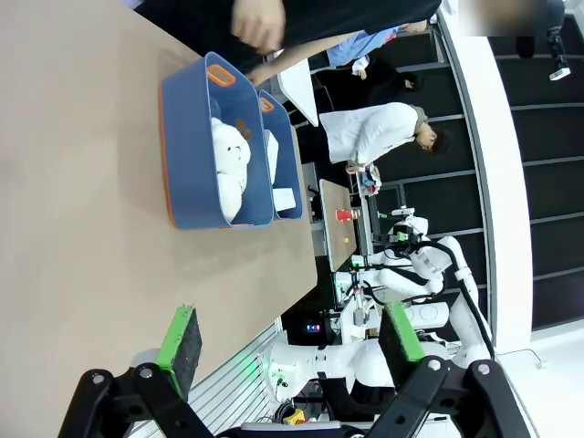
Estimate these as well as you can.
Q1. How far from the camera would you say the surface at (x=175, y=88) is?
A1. 459 millimeters

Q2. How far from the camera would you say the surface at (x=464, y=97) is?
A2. 4038 millimeters

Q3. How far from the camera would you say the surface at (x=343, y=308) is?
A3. 2259 millimeters

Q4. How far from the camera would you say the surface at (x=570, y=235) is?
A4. 3400 millimeters

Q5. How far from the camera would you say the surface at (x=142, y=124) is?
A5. 431 millimeters

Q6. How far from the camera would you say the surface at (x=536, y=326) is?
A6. 3616 millimeters

